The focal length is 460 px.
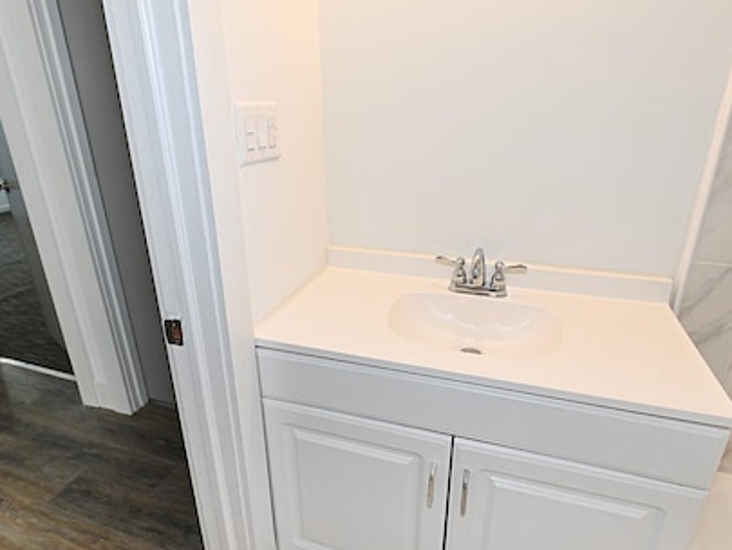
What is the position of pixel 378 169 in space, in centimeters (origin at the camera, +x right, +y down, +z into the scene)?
(4, -32, 141)

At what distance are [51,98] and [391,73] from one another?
3.99 ft

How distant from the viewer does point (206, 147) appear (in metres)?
0.81

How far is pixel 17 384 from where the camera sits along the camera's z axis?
227 cm

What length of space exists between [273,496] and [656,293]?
1.19 meters

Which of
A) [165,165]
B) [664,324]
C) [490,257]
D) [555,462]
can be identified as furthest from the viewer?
[490,257]

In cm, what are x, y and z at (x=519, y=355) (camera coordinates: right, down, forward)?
(41, 22, 123)

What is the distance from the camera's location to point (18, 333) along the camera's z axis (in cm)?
272

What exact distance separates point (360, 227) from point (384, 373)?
1.98 ft

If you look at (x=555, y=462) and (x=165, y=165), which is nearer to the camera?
(x=165, y=165)

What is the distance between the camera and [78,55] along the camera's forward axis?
1608mm

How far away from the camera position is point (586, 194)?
4.13ft

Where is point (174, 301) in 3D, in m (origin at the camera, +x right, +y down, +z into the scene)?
(-0.39, 0.05, 0.93)

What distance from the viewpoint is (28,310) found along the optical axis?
3.00 m

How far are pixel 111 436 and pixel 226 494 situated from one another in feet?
3.61

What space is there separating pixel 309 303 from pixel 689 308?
3.37 feet

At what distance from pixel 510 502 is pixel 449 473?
0.15 meters

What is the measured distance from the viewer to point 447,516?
1121 millimetres

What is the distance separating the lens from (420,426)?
3.44ft

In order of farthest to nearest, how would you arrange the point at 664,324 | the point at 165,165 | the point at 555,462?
the point at 664,324 → the point at 555,462 → the point at 165,165

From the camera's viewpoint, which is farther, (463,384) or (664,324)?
(664,324)

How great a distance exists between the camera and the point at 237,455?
42.2 inches

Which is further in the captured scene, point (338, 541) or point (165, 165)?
point (338, 541)
